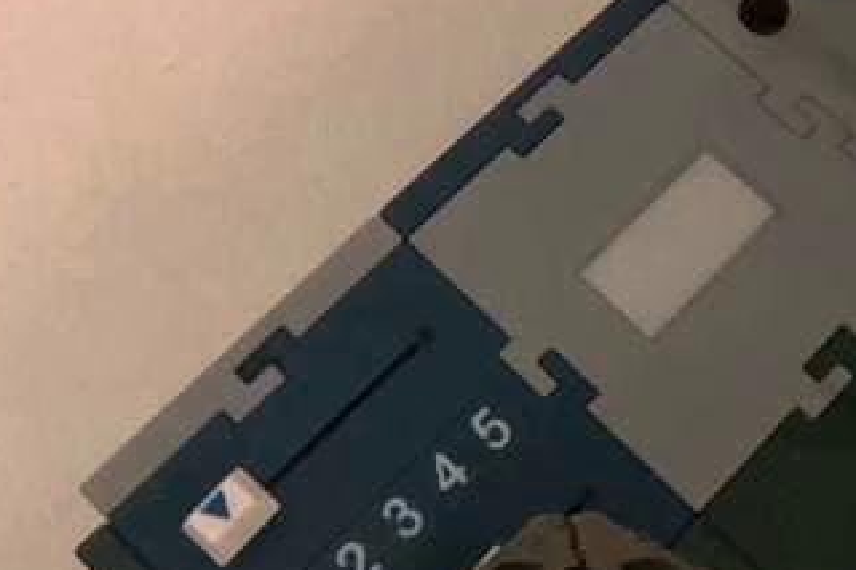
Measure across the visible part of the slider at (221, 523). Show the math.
Physical size: about 2.0 cm
Endpoints: (199, 546), (260, 486)
Size in the image = sqrt((260 - 199)^2 + (546 - 486)^2) = 86 px
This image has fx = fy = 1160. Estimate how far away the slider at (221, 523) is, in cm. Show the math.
Depth = focal length * physical size / size in the image = 1160 * 2.0 / 86 = 27.0 cm
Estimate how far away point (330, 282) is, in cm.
29.5
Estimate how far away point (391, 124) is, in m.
0.403
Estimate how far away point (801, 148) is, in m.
0.309
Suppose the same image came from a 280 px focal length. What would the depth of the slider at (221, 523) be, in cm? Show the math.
Depth = focal length * physical size / size in the image = 280 * 2.0 / 86 = 6.5 cm
